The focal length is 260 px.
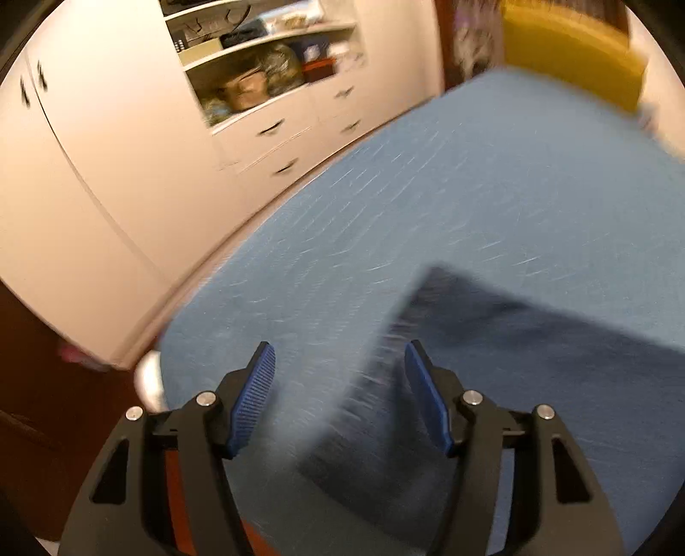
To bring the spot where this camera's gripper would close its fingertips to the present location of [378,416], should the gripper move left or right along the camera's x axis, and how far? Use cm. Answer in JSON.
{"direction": "right", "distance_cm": 2.4}

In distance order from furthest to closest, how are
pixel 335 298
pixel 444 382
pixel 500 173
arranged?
1. pixel 500 173
2. pixel 335 298
3. pixel 444 382

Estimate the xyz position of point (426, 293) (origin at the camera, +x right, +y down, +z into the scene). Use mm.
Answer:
(66, 10, 204)

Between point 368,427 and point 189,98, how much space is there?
110.8cm

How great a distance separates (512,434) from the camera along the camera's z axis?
60 millimetres

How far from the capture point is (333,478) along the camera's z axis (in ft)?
0.450

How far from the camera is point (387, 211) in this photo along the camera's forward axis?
0.890 ft

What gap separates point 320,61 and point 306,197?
1.222 meters

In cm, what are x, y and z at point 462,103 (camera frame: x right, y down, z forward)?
(26.9, -40.1, 45.0)

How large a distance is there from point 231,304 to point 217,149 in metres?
0.940

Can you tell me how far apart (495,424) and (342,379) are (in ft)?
0.420

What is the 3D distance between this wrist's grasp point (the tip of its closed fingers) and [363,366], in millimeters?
59

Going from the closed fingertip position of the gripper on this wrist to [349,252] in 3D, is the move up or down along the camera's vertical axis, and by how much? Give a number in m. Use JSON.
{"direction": "up", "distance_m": 0.062}

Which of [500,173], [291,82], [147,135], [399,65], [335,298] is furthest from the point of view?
[399,65]

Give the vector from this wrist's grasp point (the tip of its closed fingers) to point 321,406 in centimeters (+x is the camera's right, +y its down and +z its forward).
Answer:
(-1.5, 5.3, 3.9)

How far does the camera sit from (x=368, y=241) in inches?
9.85

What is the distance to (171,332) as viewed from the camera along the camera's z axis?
239mm

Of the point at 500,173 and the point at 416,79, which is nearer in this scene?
the point at 500,173

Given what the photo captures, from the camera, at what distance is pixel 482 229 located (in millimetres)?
230

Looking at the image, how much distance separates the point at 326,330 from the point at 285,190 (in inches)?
47.05

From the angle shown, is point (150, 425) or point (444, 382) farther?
point (444, 382)

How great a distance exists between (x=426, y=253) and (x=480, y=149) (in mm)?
230

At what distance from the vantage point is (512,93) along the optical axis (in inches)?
19.57

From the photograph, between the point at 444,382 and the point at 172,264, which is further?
the point at 172,264

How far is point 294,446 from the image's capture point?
6.10 inches

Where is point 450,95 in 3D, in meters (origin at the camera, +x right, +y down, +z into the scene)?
(0.263, -0.455, 0.489)

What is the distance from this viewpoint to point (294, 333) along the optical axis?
208 mm
